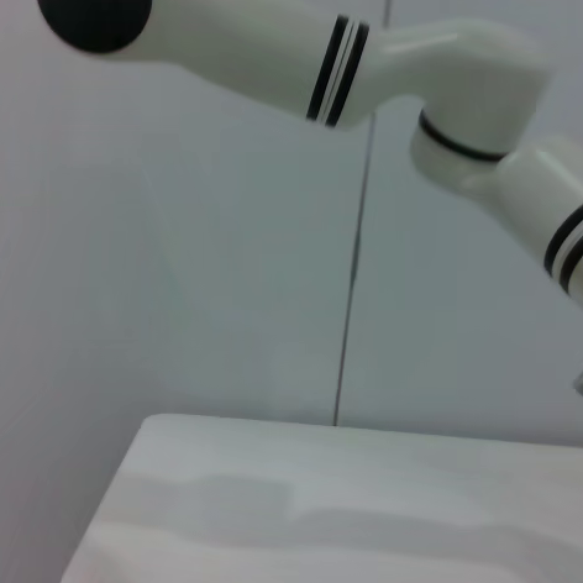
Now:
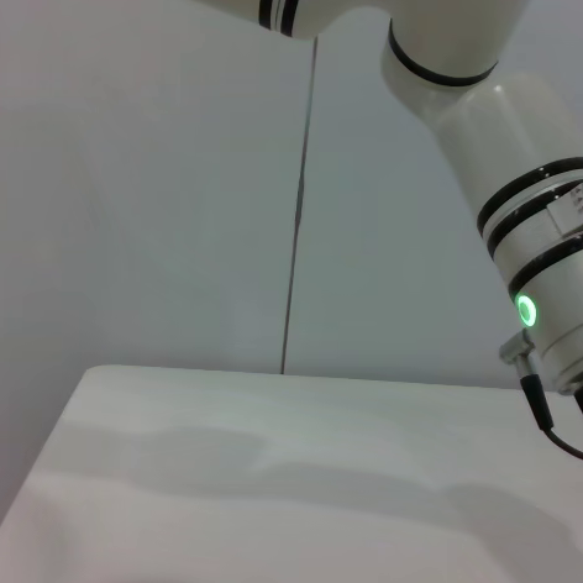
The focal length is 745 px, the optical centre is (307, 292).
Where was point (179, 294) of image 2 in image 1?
[235, 345]
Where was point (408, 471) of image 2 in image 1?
[461, 533]
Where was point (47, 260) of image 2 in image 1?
[111, 310]
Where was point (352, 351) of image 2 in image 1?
[405, 404]
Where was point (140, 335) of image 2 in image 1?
[196, 384]
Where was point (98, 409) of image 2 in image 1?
[154, 458]
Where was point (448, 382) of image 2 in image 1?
[504, 438]
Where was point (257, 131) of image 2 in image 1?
[314, 188]
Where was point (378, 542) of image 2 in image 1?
out of view
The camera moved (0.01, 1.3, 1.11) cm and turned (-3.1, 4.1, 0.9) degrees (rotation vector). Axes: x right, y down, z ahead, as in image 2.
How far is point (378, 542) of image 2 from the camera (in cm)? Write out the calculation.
In image 1: out of view, so can't triangulate
Estimated depth ~ 47.5 cm
